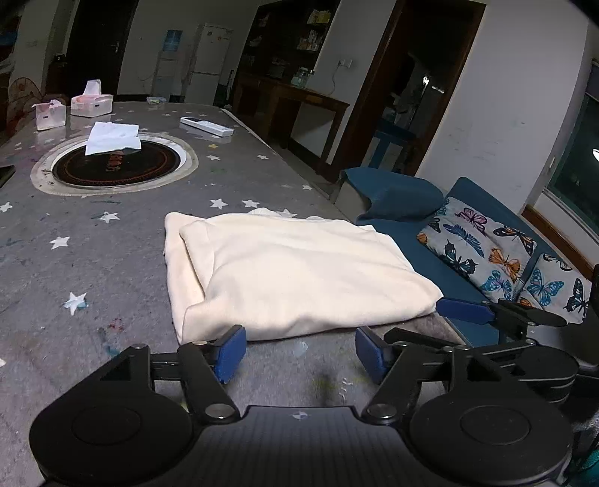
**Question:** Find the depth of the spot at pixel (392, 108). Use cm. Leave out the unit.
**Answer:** 306.0

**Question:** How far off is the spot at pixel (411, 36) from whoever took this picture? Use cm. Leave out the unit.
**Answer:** 173.3

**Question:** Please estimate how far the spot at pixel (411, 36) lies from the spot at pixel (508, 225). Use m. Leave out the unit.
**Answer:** 1.930

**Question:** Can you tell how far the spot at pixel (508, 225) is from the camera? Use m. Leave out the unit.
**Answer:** 1.200

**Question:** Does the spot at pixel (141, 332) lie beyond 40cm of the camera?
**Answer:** No.

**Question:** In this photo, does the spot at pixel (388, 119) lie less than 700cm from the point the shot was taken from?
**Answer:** Yes.

